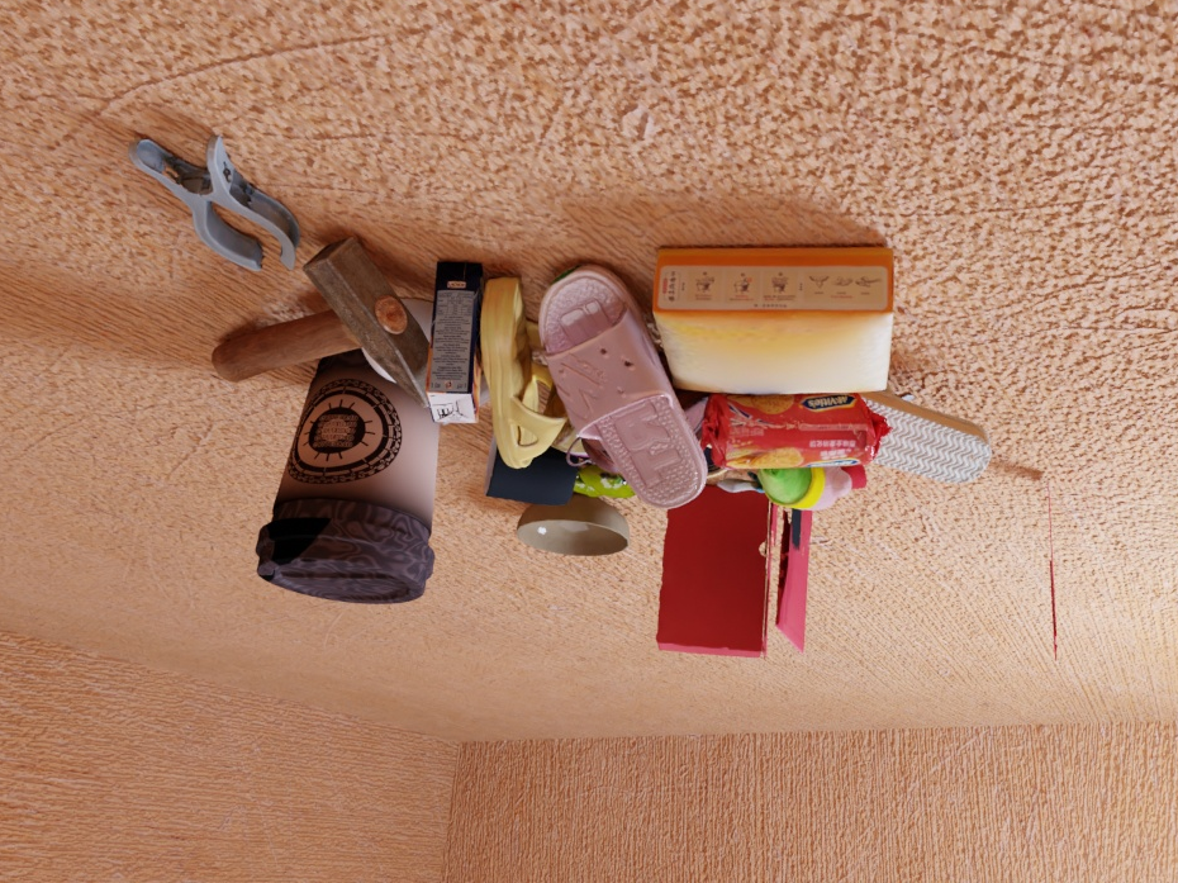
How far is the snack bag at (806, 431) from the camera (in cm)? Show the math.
Edge pixels: (700, 430), (889, 431)
Physical span ≈ 17.6 cm
Span in the image = sqrt((889 - 700)^2 + (431 - 430)^2) = 189 px
Focal length ≈ 1160 px
Depth = focal length * physical span / span in the image = 1160 * 17.6 / 189 = 108.0 cm
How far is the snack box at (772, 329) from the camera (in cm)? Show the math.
Edge pixels: (653, 318), (892, 318)
Physical span ≈ 20.5 cm
Span in the image = 892 - 653 = 239 px
Depth = focal length * physical span / span in the image = 1160 * 20.5 / 239 = 99.5 cm
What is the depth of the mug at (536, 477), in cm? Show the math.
Edge pixels: (487, 468), (575, 479)
Physical span ≈ 10.2 cm
Span in the image = sqrt((575 - 487)^2 + (479 - 468)^2) = 89 px
Depth = focal length * physical span / span in the image = 1160 * 10.2 / 89 = 132.9 cm
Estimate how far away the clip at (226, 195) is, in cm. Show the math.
Edge pixels: (140, 139), (259, 270)
Physical span ≈ 14.1 cm
Span in the image = sqrt((259 - 140)^2 + (270 - 139)^2) = 177 px
Depth = focal length * physical span / span in the image = 1160 * 14.1 / 177 = 92.4 cm
